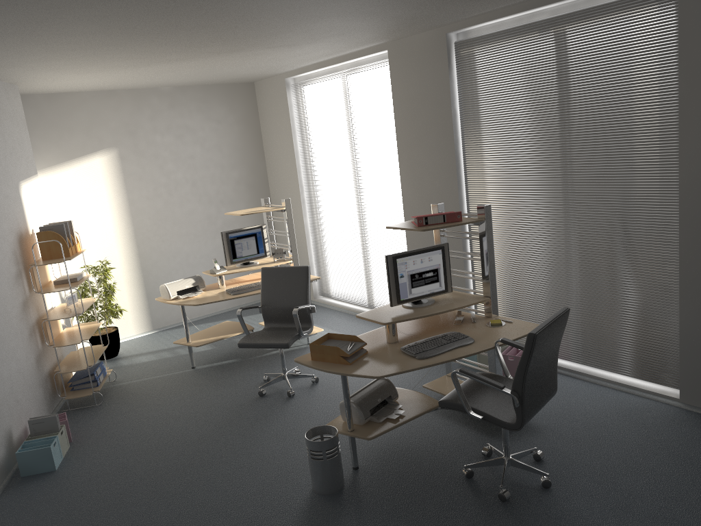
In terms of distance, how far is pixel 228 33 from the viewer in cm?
447

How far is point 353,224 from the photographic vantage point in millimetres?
7213

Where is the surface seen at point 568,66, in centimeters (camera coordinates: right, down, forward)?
(164, -147, 456)

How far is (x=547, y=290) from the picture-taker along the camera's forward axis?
16.9ft

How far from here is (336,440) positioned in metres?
3.76

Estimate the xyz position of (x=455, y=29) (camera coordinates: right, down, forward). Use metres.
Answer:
(0.91, -2.02, 5.25)

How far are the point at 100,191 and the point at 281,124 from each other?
237 cm

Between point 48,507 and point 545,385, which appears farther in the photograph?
point 48,507

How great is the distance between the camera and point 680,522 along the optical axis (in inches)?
125

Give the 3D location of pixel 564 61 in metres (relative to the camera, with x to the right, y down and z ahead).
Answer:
(1.61, -1.52, 4.58)

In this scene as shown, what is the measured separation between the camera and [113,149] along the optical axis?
7223 mm

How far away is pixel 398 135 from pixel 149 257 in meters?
3.57

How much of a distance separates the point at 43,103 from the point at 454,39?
14.9 ft

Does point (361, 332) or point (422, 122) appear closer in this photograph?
point (422, 122)

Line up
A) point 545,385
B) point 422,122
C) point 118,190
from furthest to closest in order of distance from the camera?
point 118,190, point 422,122, point 545,385

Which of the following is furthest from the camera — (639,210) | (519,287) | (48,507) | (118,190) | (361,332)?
(118,190)

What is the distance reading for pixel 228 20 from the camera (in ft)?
13.2

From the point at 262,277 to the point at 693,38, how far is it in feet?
12.5

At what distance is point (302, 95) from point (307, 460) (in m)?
4.89

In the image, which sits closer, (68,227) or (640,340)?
(640,340)

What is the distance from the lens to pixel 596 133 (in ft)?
14.7

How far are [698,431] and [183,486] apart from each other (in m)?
3.43

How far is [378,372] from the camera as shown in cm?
371
